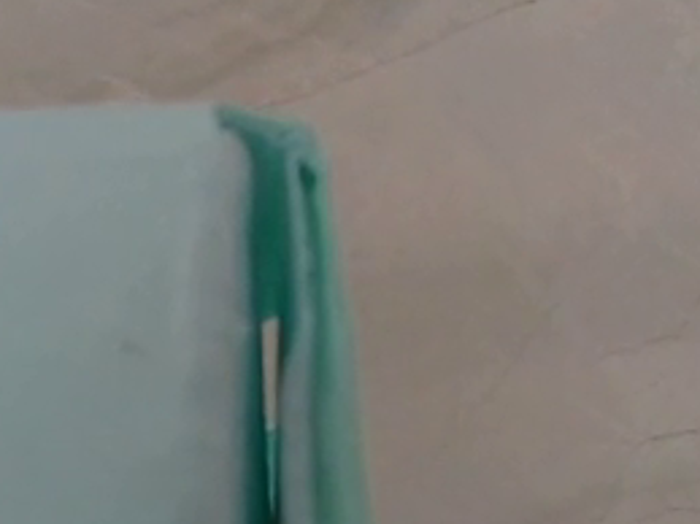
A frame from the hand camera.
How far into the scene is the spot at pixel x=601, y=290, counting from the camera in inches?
7.5 inches

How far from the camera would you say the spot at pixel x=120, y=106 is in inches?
8.5 inches

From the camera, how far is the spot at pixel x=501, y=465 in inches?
7.2 inches

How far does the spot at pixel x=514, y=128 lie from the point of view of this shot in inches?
8.0 inches

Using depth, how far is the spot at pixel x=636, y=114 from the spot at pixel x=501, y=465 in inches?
2.7 inches

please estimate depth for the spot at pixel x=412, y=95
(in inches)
8.3 inches

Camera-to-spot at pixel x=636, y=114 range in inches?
7.9 inches

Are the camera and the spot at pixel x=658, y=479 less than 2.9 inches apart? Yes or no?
no

